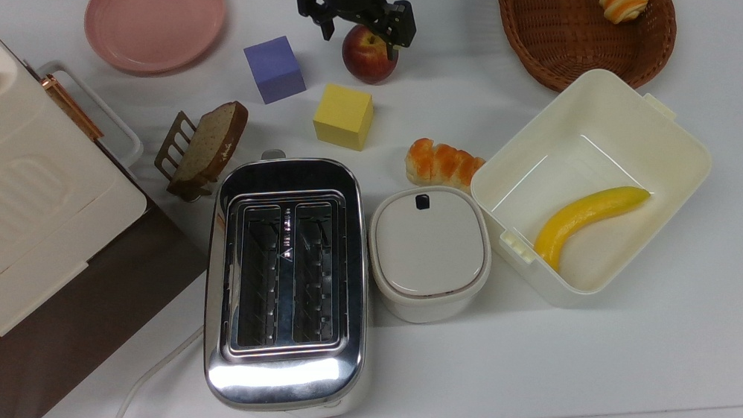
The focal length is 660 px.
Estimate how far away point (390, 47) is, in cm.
84.9
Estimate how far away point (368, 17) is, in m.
0.807
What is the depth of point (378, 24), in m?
0.827
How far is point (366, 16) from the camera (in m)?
0.803
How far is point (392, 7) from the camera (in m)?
0.790
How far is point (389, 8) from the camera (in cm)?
79.0
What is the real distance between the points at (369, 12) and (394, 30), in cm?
5.1
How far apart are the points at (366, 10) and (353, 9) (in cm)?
3.5
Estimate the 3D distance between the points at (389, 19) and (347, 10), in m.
0.079
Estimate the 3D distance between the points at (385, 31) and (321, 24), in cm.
9.4
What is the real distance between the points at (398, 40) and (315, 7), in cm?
12.0
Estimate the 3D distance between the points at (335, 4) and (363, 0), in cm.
3.4
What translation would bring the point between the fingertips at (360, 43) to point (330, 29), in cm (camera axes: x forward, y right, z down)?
0.0, -4.0, -1.9
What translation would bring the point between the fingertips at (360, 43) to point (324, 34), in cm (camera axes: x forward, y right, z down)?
-0.8, -4.7, -1.1
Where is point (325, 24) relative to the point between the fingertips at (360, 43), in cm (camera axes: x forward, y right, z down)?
-2.6, -4.3, -2.1
